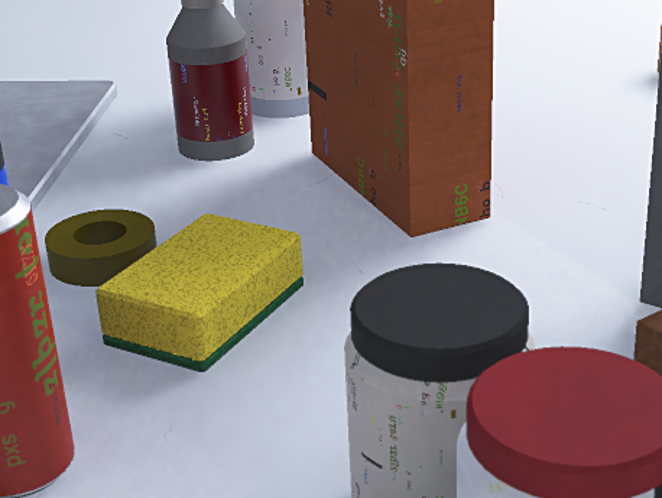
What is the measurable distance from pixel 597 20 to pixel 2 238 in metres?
0.780

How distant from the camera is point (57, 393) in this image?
524mm

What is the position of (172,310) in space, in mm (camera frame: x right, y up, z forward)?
(-80, -31, 604)

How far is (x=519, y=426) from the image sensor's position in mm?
381

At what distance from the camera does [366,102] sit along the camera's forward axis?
0.751 m

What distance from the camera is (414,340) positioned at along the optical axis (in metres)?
0.439

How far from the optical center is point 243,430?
0.567 m

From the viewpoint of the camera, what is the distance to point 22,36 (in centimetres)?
115.0

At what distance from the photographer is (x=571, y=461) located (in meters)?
0.364

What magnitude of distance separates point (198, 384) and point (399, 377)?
18.5cm

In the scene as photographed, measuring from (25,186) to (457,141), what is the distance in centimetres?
29.6

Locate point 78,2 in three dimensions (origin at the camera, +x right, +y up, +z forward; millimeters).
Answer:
(-265, 259, 1252)

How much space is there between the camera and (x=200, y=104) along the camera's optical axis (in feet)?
2.754

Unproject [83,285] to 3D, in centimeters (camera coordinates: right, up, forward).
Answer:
(-14.6, -2.2, 70.1)

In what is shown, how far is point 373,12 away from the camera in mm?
710
